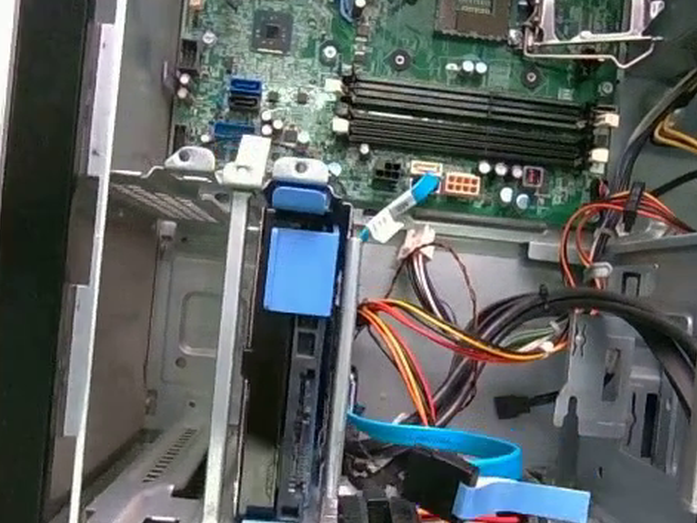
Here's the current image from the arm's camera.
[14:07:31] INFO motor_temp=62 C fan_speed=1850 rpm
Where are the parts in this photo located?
Inside an open metal computer case
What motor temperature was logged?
62 C
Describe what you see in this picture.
A view into an opened desktop computer shows a green board with black slots, bundles of colored wires, blue cables and plastic parts, and a metal frame.
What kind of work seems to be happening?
Taking apart or servicing a computer
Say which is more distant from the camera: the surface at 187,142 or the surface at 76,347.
Between the surface at 187,142 and the surface at 76,347, the greater distance from the camera belongs to the surface at 187,142.
